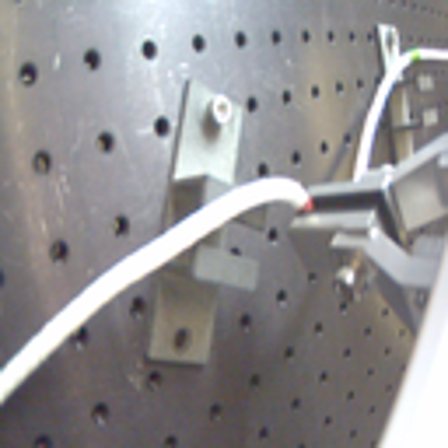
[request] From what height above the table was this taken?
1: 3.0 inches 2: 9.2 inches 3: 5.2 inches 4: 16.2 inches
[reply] 3
